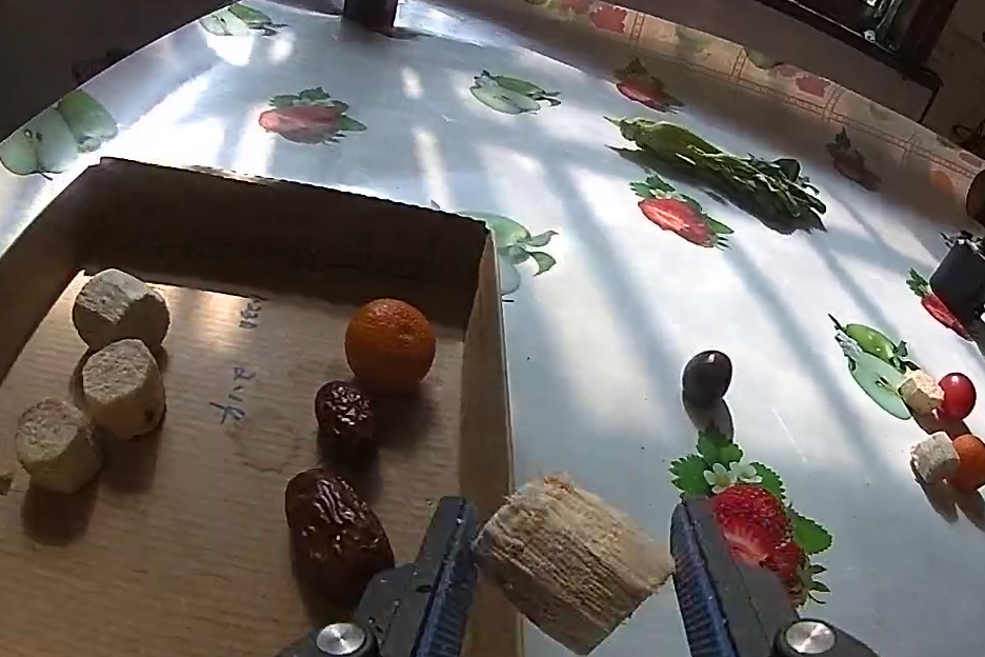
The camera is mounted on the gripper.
[request] Suppose the lens is sharp at the distance of the beige sugarcane chunk at pixel (563, 554). Is the small orange at pixel (387, 340) blurry from being in front of the focus or behind the focus?
A) behind the focus B) in front of the focus
[reply] A
[request] If the image were flipped only top to bottom, which side of the small orange at pixel (387, 340) would the beige sugarcane chunk at pixel (563, 554) be on, left or right?
A) left B) right
[reply] B
[request] After img = np.flipud(img), which side of the small orange at pixel (387, 340) is the beige sugarcane chunk at pixel (563, 554) on, left or right?
A) right B) left
[reply] A
[request] If the beige sugarcane chunk at pixel (563, 554) were perfectly sharp in this shot, would any blur on the small orange at pixel (387, 340) come from it being in front of the focus or behind the focus?
A) in front of the focus B) behind the focus
[reply] B
